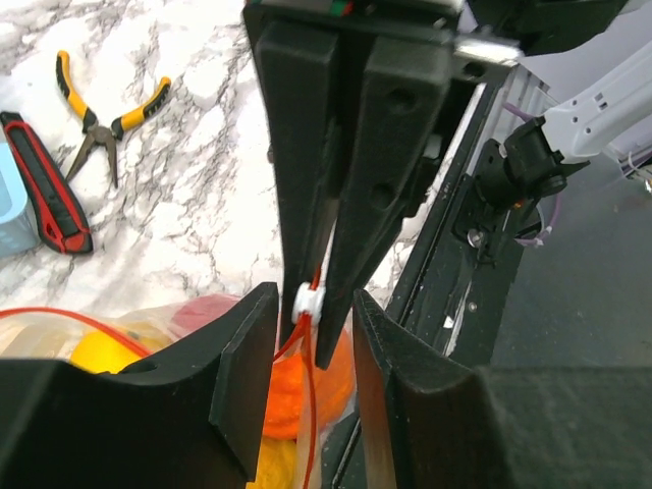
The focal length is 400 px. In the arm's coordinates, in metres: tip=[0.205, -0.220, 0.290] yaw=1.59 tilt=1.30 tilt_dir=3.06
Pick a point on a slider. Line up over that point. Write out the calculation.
Slider: pixel (306, 301)
Going straight down, the gripper lands at: (311, 299)
Error right in the picture ≈ -0.003 m
Error up in the picture ≈ -0.002 m
Picture right, in the arm's axes = (cos(yaw), sin(yaw)) = (cos(1.59), sin(1.59)) = (-0.019, 1.000)
Picture up, in the arm's axes = (-sin(yaw), cos(yaw)) = (-1.000, -0.019)
Move = error right × picture right + error up × picture up = -0.003 × (-0.019, 1.000) + (-0.002) × (-1.000, -0.019) = (0.002, -0.003) m
Goal = tip + move = (0.205, -0.220) + (0.002, -0.003) = (0.207, -0.223) m
Length of the move = √(0.002² + (-0.003)²) = 0.004 m
Lined up already (within 0.02 m)? 0.004 < 0.02, so yes
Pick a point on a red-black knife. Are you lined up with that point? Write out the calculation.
Red-black knife: pixel (41, 194)
Going straight down, the gripper lands at: (311, 299)
Error right in the picture ≈ -0.188 m
Error up in the picture ≈ 0.149 m
Picture right, in the arm's axes = (cos(yaw), sin(yaw)) = (cos(1.59), sin(1.59)) = (-0.019, 1.000)
Picture up, in the arm's axes = (-sin(yaw), cos(yaw)) = (-1.000, -0.019)
Move = error right × picture right + error up × picture up = -0.188 × (-0.019, 1.000) + 0.149 × (-1.000, -0.019) = (-0.145, -0.191) m
Goal = tip + move = (0.205, -0.220) + (-0.145, -0.191) = (0.060, -0.411) m
Length of the move = √((-0.145)² + (-0.191)²) = 0.240 m
Lined up (within 0.02 m)? 0.240 ≥ 0.02, so no
